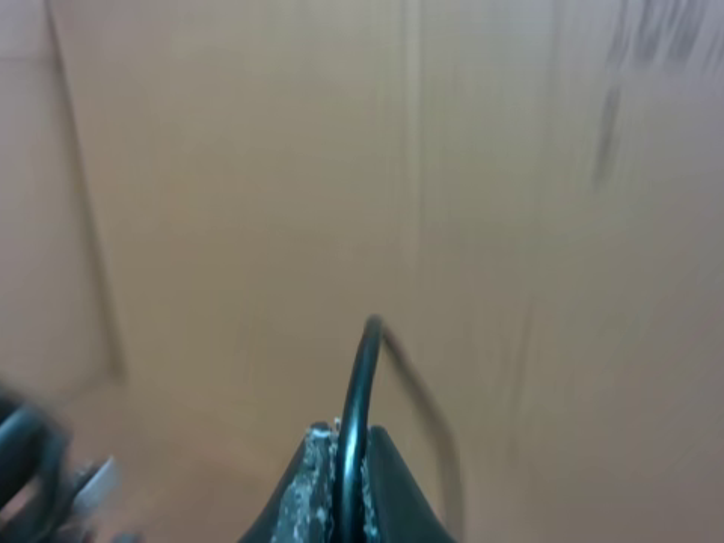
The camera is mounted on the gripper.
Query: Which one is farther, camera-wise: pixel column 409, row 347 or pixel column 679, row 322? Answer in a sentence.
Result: Of pixel column 409, row 347 and pixel column 679, row 322, the more distant from the viewpoint is pixel column 409, row 347.
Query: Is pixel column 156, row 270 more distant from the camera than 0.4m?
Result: yes
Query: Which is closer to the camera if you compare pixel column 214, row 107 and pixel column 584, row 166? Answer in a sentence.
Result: Between pixel column 214, row 107 and pixel column 584, row 166, the one more in the foreground is pixel column 584, row 166.
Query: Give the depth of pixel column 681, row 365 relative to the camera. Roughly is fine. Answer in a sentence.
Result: Pixel column 681, row 365 is at a depth of 0.45m.
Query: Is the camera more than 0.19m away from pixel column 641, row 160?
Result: yes
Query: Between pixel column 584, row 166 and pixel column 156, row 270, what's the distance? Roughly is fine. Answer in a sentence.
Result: The distance of pixel column 584, row 166 from pixel column 156, row 270 is about 0.70m.
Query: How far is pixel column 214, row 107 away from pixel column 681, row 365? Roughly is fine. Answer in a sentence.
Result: The distance separating pixel column 214, row 107 and pixel column 681, row 365 is roughly 0.62m.
